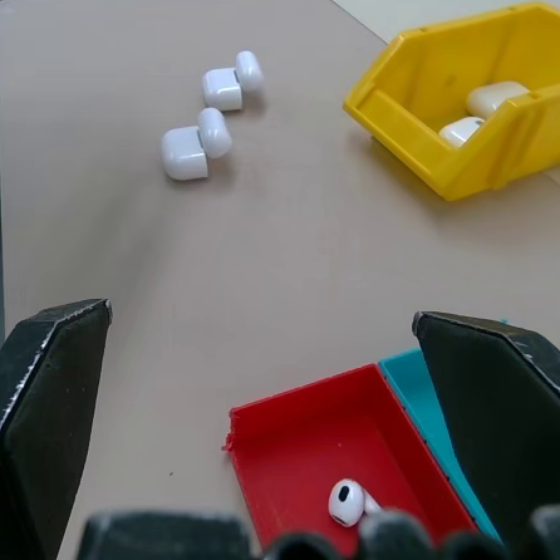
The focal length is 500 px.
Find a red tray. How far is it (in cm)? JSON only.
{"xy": [329, 431], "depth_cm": 23.0}
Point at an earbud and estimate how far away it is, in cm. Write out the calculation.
Location: (352, 501)
Endpoints: (335, 519), (364, 490)
Apparent size = √((364 - 335)² + (519 - 490)²) = 41 px
True size ≈ 1.7 cm
Distance = focal length × true size / apparent size = 500 × 1.7 / 41 = 20.7 cm
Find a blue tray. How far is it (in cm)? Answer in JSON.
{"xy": [404, 369], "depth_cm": 23.1}
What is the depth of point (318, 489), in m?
0.213
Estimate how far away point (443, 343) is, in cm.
9.1
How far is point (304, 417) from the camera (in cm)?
23.0
